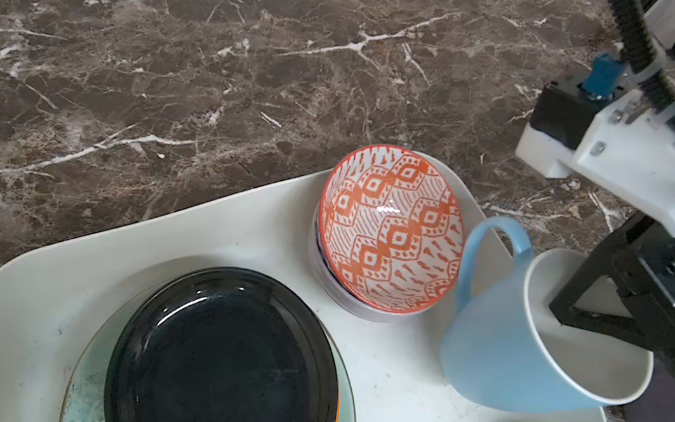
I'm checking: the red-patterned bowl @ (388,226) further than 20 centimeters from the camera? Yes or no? yes
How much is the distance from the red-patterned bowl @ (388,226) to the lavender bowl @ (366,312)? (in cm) approx. 7.8 centimeters
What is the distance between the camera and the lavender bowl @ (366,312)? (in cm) approx. 30.7 centimeters
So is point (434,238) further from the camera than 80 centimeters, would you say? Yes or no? no
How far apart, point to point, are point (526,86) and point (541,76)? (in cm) approx. 3.5 centimeters
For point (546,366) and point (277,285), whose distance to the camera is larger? point (277,285)
